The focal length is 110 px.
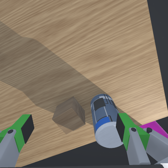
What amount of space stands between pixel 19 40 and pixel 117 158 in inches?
85.36

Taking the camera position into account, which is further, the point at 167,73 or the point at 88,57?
the point at 167,73

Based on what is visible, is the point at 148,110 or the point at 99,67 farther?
the point at 148,110

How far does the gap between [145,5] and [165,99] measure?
0.830ft

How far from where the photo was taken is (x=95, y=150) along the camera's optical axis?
1725 mm

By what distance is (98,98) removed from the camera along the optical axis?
11.48 inches

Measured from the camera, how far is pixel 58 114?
26.9 centimetres

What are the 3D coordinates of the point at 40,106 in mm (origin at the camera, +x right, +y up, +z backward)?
(-126, -66, -321)

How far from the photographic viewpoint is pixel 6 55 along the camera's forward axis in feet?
0.87

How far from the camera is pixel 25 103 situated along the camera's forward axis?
0.32m

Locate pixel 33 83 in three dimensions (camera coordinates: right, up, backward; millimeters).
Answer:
(-135, 2, -294)

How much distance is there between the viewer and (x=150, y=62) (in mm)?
281

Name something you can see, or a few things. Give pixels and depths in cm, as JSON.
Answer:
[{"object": "can", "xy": [105, 121], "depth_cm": 20.7}, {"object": "cube", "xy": [69, 116], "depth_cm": 26.4}]

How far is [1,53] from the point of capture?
0.868ft

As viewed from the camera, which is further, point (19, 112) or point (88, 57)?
point (19, 112)

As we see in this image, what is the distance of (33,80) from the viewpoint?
292mm

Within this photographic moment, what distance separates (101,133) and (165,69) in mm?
1421

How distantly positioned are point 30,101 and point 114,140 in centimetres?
24.3
